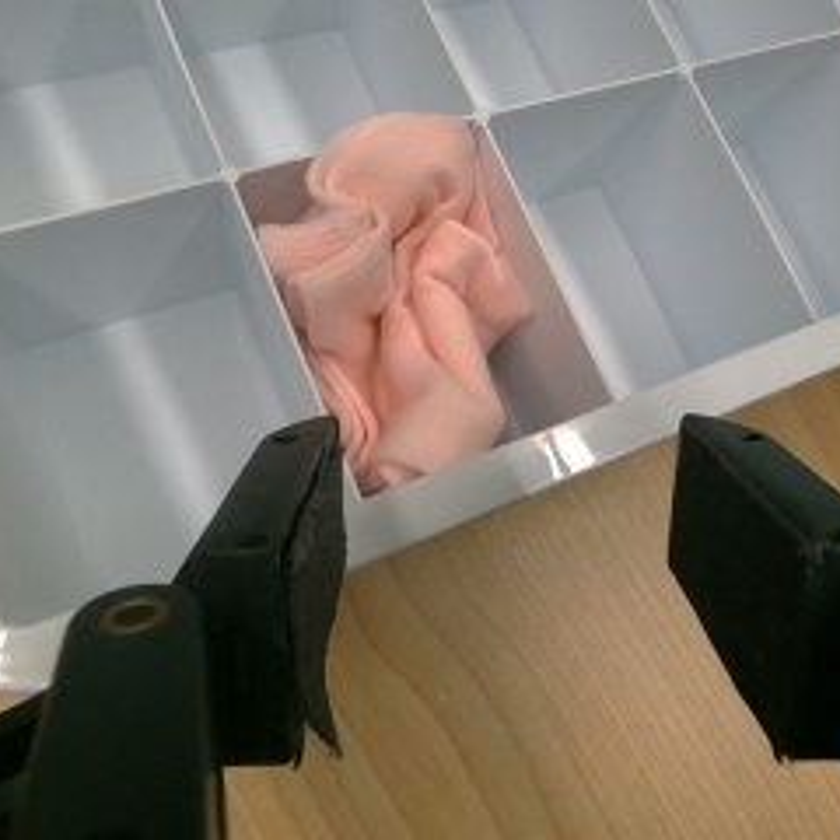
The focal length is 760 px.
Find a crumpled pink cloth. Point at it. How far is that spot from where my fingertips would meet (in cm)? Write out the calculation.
Where the fingertips would meet: pixel (507, 464), depth ≈ 11.2 cm
Crumpled pink cloth: pixel (404, 299), depth ≈ 17.8 cm
Forward = object depth - fingertip depth = 17.8 - 11.2 = 6.6 cm
Right of the fingertips ≈ -1.9 cm
Down from the fingertips ≈ -3.5 cm
Distance = √(forward² + right² + down²) = √(6.6² + (-1.9)² + (-3.5)²) = 7.7 cm
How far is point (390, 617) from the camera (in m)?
0.195
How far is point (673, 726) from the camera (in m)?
0.204
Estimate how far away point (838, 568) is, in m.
0.066
